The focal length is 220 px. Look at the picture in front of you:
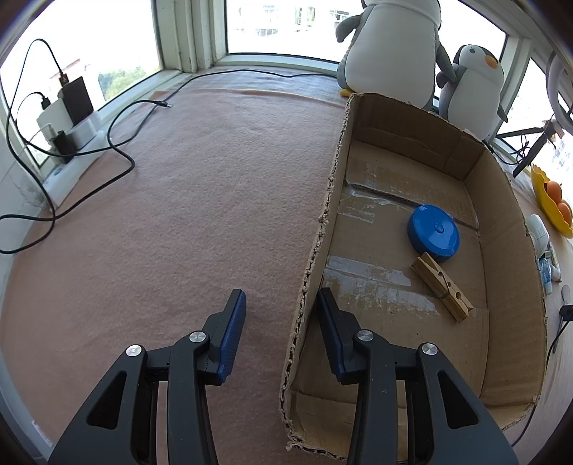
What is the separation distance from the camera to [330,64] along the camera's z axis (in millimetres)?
365

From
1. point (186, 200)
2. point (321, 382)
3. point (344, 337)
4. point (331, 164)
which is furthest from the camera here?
point (331, 164)

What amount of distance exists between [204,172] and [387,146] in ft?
0.636

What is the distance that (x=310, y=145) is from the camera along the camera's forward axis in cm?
21.3

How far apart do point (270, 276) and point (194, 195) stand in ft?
0.314

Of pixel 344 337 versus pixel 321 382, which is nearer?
pixel 344 337

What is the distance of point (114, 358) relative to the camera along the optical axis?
0.100 meters

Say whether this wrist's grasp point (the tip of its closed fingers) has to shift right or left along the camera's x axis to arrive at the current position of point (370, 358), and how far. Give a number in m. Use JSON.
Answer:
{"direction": "right", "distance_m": 0.031}

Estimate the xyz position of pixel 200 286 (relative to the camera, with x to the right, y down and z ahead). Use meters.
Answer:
(-0.053, 0.031, 0.133)

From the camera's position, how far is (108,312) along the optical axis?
116mm

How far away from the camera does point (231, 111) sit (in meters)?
0.251

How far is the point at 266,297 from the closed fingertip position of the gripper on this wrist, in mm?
10

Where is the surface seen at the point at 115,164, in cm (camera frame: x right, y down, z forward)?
(-19.8, -8.8, 19.6)

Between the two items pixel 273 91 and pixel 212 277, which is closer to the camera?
pixel 212 277

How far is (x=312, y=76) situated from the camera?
35.8cm

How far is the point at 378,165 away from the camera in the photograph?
194 mm

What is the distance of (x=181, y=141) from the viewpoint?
214 mm

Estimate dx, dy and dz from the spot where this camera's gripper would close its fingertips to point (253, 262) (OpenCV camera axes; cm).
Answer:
(-1.9, -1.9, 1.3)

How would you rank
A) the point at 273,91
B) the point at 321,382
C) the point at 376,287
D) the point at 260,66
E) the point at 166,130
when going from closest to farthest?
the point at 321,382
the point at 376,287
the point at 166,130
the point at 273,91
the point at 260,66

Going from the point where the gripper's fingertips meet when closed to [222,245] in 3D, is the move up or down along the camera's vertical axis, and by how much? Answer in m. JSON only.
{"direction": "up", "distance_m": 0.030}

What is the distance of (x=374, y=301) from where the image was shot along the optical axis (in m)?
0.127

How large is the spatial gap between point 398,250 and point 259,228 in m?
0.104

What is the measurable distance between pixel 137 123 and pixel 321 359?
0.368 meters

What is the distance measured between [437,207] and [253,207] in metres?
0.156

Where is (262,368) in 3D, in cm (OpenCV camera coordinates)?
(-1.1, 7.4, 10.9)

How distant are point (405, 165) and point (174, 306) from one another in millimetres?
246
